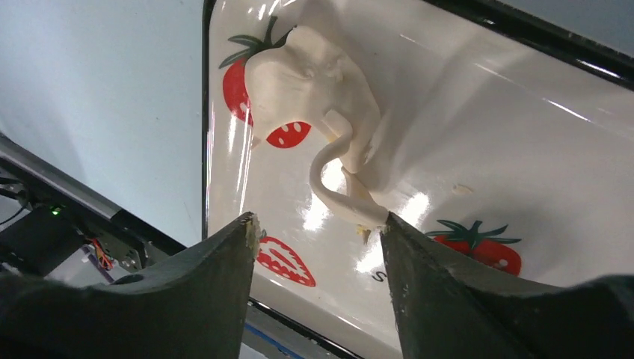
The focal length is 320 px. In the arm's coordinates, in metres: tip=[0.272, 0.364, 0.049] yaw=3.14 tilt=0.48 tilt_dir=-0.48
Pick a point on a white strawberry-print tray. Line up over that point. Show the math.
White strawberry-print tray: pixel (500, 168)
Spot straight below the gripper: (339, 185)
Gap right in the image ≈ 0.068 m
Gap up in the image ≈ 0.028 m
Image right, in the arm's axes = (cos(yaw), sin(yaw)) = (cos(3.14), sin(3.14)) = (-1.000, 0.002)
Image up, in the arm's axes = (-sin(yaw), cos(yaw)) = (-0.002, -1.000)
Move = gap right × image right + gap up × image up = 0.068 × (-1.000, 0.002) + 0.028 × (-0.002, -1.000) = (-0.068, -0.028) m
Target = tip + move = (0.272, 0.364) + (-0.068, -0.028) = (0.204, 0.336) m
Distance to move = √((-0.068)² + (-0.028)²) = 0.074 m
Already lined up (within 0.02 m)? 0.074 ≥ 0.02, so no
